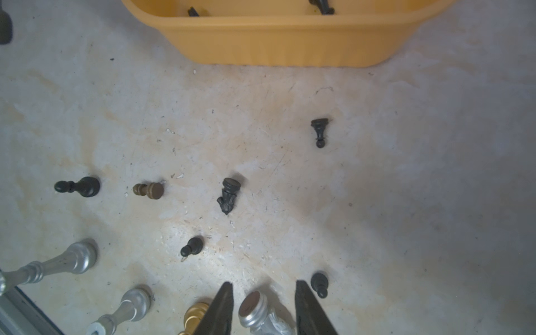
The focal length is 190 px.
the yellow storage box located at [270, 33] relative to gripper: Right 0 cm, up 11 cm, forward 9 cm
the small black pawn located at [88, 186] distance (gripper tips): 22 cm
